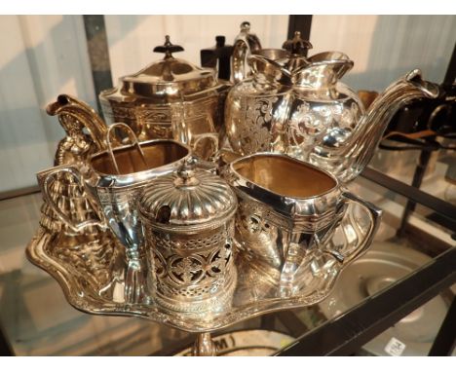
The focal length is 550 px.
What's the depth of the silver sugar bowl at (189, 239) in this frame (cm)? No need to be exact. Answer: Close to 43 centimeters.
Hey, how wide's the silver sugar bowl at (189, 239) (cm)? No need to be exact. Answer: The silver sugar bowl at (189, 239): about 7 centimeters.
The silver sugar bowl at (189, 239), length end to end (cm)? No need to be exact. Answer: 12 centimeters, roughly.
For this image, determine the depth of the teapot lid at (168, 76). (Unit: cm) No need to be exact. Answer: I'd say 57 centimeters.
